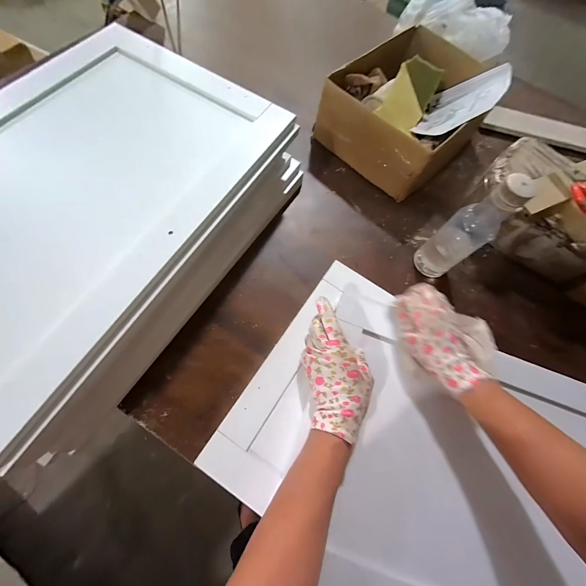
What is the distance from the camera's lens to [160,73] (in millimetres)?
439

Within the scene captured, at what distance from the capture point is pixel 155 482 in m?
1.10

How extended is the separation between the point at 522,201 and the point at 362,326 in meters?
0.26

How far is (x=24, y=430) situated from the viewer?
10.29 inches

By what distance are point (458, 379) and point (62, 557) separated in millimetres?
1332

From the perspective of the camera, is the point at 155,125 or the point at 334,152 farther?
the point at 334,152

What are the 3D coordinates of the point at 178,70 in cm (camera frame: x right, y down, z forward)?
(-18.2, -35.2, 44.6)

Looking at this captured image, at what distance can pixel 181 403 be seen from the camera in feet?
1.33

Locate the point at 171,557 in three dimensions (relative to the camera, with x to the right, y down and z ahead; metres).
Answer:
(-0.432, 0.937, 1.004)

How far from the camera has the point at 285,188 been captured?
52.3cm

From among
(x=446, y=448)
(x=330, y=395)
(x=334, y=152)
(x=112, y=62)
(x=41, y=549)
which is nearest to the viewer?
(x=330, y=395)

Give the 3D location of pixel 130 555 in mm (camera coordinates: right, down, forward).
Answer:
(-563, 904, 976)

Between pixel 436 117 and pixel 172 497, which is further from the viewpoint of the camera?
pixel 172 497

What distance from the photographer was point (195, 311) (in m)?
0.45

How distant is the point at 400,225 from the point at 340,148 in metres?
0.20

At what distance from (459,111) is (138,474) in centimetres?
150.8

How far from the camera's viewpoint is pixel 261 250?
50.4 centimetres

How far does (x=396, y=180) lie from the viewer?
54.4cm

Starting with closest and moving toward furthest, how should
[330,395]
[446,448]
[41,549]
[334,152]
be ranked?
[330,395], [446,448], [334,152], [41,549]

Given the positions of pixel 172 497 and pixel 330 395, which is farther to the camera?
pixel 172 497

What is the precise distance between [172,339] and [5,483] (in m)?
1.09

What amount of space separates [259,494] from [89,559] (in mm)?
1070

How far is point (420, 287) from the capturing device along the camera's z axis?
411 millimetres
